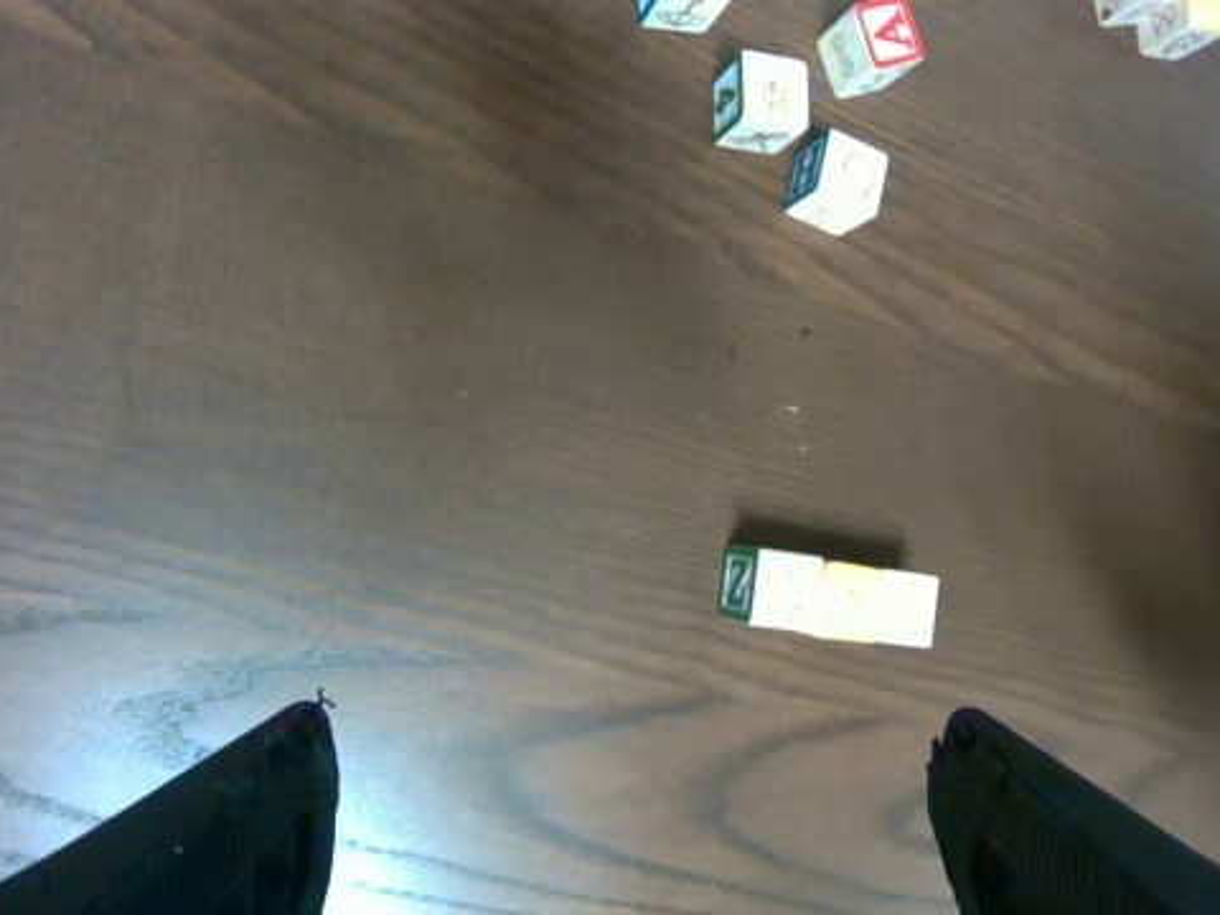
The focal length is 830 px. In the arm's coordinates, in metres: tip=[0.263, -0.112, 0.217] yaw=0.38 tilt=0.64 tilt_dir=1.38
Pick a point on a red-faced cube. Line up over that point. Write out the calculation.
Red-faced cube: at (870, 47)
Where the gripper would land: (403, 589)
Error right in the image: about 0.187 m
Error up in the image: about 0.233 m
Image right, in the arm's axes = (cos(yaw), sin(yaw)) = (cos(0.38), sin(0.38)) = (0.929, 0.371)
Image up, in the arm's axes = (-sin(yaw), cos(yaw)) = (-0.371, 0.929)
Move = error right * image right + error up * image up = 0.187 * (0.929, 0.371) + 0.233 * (-0.371, 0.929) = (0.087, 0.286) m
Target = tip + move = (0.263, -0.112) + (0.087, 0.286) = (0.350, 0.174) m
Distance to move = sqrt(0.087^2 + 0.286^2) = 0.299 m
Lined up before the move (within 0.02 m)? 0.299 >= 0.02, so no
